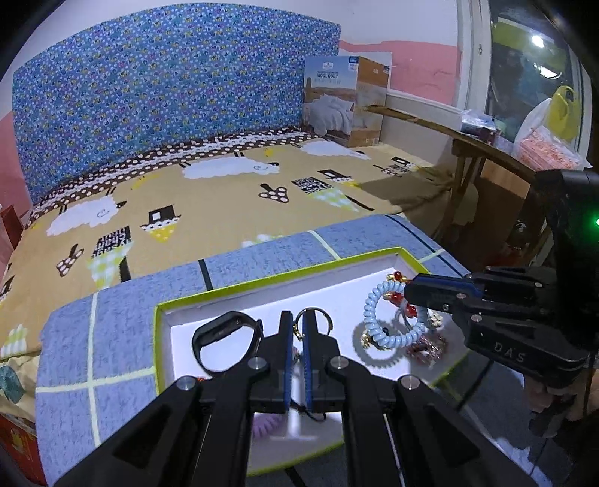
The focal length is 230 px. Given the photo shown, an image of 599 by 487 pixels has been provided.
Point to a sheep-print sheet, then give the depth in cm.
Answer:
(232, 195), 57.0 cm

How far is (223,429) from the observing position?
0.047 metres

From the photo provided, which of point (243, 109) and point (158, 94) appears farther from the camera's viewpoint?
point (243, 109)

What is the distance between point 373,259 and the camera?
256 mm

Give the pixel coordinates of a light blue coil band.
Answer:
[374, 298]

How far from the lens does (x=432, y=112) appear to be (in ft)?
2.901

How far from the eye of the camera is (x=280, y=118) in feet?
3.876

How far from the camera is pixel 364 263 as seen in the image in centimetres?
25.3

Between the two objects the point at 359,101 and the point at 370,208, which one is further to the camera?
the point at 359,101

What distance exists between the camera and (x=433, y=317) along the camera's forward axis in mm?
201

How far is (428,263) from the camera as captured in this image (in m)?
0.288

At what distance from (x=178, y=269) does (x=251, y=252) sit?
0.094 meters

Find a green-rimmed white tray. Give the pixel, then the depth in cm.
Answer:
[262,285], 21.3 cm

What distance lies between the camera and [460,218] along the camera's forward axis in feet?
2.732

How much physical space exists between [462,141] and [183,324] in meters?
0.511

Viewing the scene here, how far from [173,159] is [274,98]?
26.61 inches

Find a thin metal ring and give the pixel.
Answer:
[325,314]

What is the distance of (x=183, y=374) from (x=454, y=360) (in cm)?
25.6

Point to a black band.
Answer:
(225, 330)

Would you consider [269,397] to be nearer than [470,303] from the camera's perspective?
Yes

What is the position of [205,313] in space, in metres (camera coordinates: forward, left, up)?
(0.201, 0.086, -0.053)

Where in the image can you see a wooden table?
(487,150)

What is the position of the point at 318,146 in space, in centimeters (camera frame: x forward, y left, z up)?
(102.5, -10.8, 53.9)
